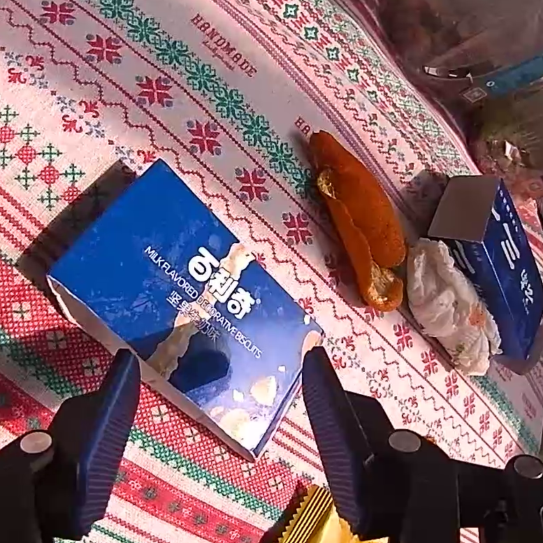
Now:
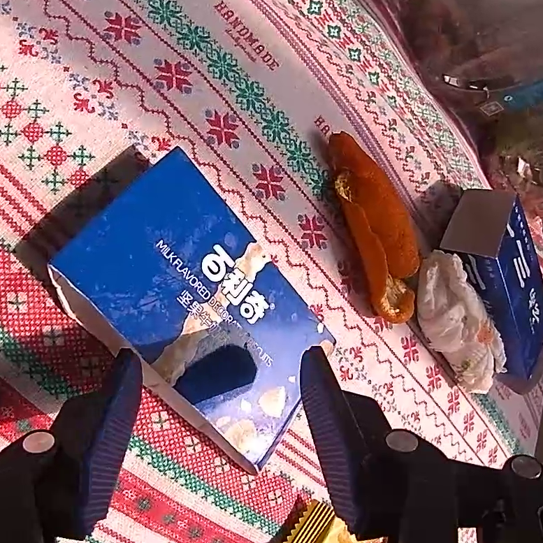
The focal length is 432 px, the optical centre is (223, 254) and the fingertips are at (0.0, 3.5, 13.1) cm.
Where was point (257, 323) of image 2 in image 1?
[244, 318]
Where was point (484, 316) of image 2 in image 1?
[475, 299]
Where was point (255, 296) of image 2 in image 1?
[241, 293]
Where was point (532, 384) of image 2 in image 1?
[531, 364]
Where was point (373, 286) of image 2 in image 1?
[360, 277]
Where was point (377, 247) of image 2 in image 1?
[361, 239]
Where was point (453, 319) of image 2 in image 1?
[443, 304]
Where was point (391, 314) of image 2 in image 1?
[380, 303]
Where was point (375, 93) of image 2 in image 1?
[354, 90]
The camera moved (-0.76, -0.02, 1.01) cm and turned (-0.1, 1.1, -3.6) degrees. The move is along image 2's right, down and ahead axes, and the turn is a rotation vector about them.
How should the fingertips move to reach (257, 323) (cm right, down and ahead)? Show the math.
In image 1: (244, 318)
Lens distortion: small
Corrected for the turn = (244, 318) rotated by (0.1, -1.1, 3.6) degrees = (232, 318)
Parallax in x = 232 - 257 = -25 px
Pixels from centre = 232 - 223 = 9 px
Depth = (focal length × move right - pixels from centre × move ahead) / parallax = (432 × (-0.76) - 9 × 1.01) / (-25) = (-328.32 - 9.09) / (-25) = -337.41 / (-25) = 13.5 cm
Right of the camera = (x - centre x) × depth / focal length = (257 - 223) × 13.5 / 432 = 1.1 cm
Down from the camera = (y - centre y) × depth / focal length = (323 - 254) × 13.5 / 432 = 2.2 cm
Offset = (right, down, depth) - fingertips = (1.1, 2.2, 13.5) - (0.0, 3.5, 13.1) = (1.1, -1.3, 0.4) cm
If I closed now, would that point be between the fingertips? maybe
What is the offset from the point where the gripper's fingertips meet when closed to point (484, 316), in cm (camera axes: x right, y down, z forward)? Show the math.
In image 1: (475, 299)
Lens distortion: too large to triangulate
Depth by eye ≈ 20.2 cm
Right of the camera ≈ 14.2 cm
Down from the camera ≈ 3.4 cm
Offset = (right, down, depth) - fingertips = (14.2, 3.4, 20.2) - (0.0, 3.5, 13.1) = (14.2, -0.1, 7.1) cm
If I closed now, would that point be between the fingertips? no
